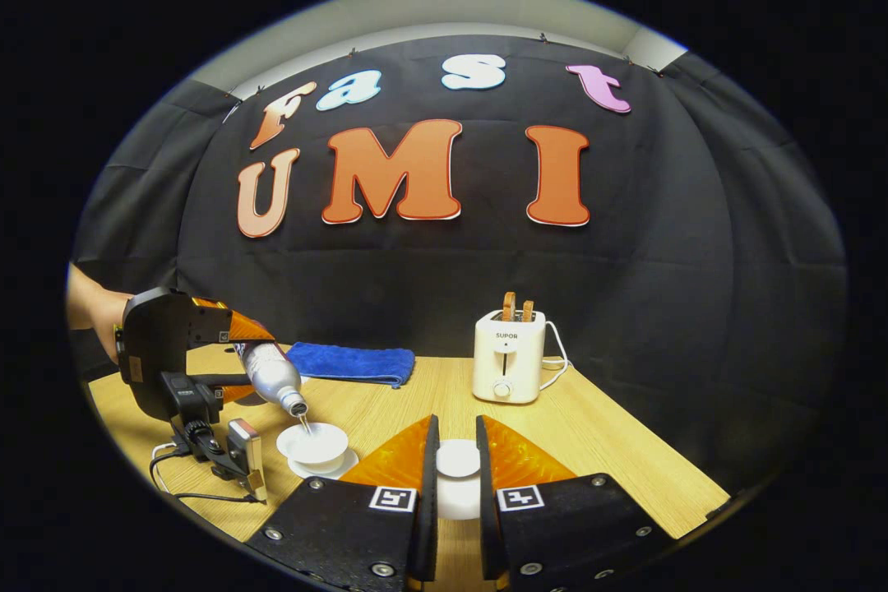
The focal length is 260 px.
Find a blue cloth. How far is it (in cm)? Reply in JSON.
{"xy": [383, 367], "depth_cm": 57.8}
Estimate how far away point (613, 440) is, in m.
0.271
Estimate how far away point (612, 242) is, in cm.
52.8
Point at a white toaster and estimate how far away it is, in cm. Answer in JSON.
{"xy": [507, 339], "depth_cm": 41.6}
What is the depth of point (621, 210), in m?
0.497
